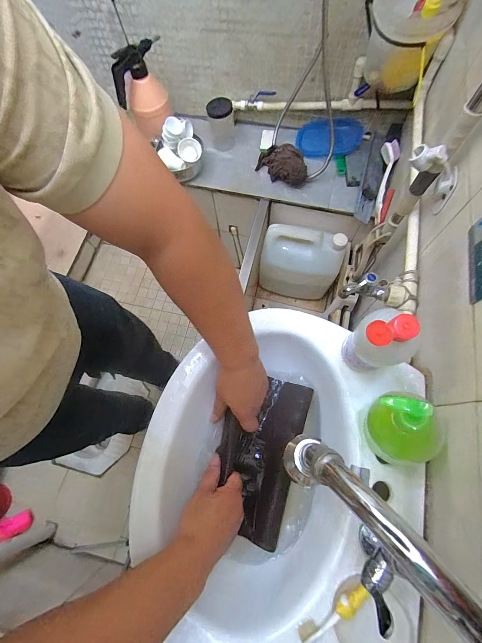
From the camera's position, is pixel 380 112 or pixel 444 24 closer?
pixel 444 24

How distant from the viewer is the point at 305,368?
0.509 metres

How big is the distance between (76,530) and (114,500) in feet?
0.484

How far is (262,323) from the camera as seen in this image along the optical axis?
19.66 inches

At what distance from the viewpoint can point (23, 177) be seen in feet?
0.647

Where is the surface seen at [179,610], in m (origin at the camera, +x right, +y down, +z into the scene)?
(-0.066, 0.312, 0.305)

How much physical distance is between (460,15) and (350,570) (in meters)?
0.957

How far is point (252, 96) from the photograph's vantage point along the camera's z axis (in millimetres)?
869

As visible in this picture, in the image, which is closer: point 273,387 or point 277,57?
point 273,387

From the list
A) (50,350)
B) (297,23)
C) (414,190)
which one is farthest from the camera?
(297,23)

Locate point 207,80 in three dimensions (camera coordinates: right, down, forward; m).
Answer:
(-0.102, -0.737, 0.863)

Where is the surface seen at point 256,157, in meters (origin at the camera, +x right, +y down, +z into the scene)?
(0.051, -0.532, 0.916)

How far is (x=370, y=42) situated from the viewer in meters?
0.653

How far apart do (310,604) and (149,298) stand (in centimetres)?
122.3

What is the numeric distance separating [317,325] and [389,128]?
29.72 inches

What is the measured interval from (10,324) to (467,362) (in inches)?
19.59

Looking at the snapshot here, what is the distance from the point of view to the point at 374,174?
0.830m

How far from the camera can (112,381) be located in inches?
46.58

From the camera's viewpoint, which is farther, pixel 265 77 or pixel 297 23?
pixel 265 77

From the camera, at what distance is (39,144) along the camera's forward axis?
18.5 cm

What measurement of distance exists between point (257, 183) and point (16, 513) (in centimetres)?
145.6

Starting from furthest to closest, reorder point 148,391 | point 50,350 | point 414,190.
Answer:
1. point 148,391
2. point 414,190
3. point 50,350

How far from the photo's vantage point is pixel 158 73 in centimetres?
88.5
